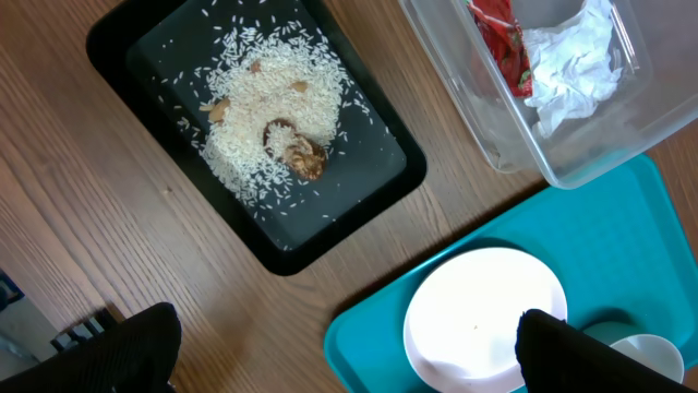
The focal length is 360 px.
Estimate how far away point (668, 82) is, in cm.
34.2
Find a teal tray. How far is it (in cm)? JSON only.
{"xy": [602, 230], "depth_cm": 40.1}
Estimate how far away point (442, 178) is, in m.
0.374
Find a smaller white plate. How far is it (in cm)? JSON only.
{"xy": [473, 298], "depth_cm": 40.2}
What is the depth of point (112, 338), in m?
0.071
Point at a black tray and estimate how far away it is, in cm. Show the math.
Pixel: (372, 175)
Edge pixels: (181, 168), (342, 33)
Size in pixels = sqrt((342 - 181)^2 + (168 - 33)^2) = 210 px
Physical size: about 19.9 cm
Depth = focal length * physical size / size in pixels = 360 * 19.9 / 210 = 34.1 cm
